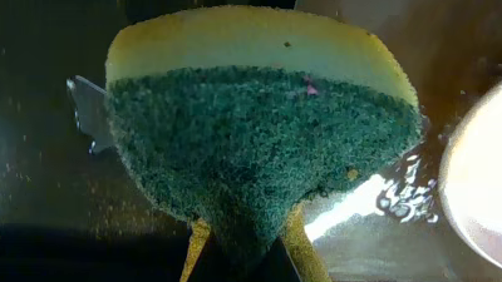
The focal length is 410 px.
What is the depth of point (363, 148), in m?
0.082
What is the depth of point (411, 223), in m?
0.297
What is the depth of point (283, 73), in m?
0.072
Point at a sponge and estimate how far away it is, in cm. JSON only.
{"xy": [254, 119], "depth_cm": 7.4}
